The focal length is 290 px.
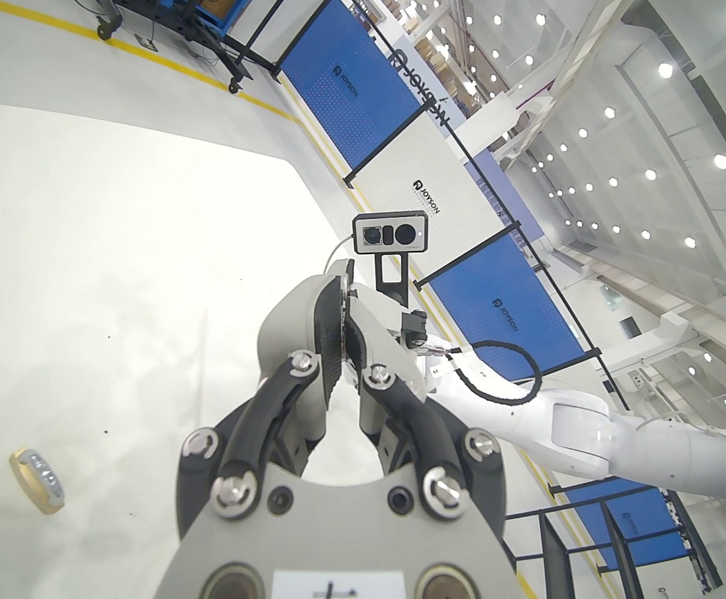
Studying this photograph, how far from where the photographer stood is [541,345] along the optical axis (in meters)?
3.157

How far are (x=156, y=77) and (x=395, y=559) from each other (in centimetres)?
235.9

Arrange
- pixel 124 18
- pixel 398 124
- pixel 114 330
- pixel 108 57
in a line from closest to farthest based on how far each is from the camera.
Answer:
1. pixel 114 330
2. pixel 108 57
3. pixel 124 18
4. pixel 398 124

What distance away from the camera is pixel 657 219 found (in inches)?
187.35

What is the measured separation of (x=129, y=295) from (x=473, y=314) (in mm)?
3316

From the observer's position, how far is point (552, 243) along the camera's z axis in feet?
21.273

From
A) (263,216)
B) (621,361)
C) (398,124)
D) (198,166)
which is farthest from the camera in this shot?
(621,361)

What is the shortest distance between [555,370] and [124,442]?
382.3 cm

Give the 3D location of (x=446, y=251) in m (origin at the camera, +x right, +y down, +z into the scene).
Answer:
(0.878, -0.506, 3.083)

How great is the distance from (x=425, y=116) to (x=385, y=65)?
0.615m

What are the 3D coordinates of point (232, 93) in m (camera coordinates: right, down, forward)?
(-1.041, -1.652, 2.195)

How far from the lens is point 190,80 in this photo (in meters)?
1.807

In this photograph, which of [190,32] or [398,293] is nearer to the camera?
[398,293]

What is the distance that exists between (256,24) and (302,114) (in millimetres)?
885

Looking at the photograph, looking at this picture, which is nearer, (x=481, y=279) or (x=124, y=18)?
(x=124, y=18)

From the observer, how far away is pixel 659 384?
417.4 cm

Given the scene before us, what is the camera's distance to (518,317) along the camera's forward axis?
122.76 inches

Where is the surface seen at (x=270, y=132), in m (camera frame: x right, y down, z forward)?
(-0.790, -1.420, 2.382)

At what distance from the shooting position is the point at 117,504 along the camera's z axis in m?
0.190

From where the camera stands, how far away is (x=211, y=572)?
4.8 centimetres

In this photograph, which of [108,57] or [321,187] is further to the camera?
[321,187]

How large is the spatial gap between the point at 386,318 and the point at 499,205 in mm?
3153

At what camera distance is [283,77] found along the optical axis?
313.3cm
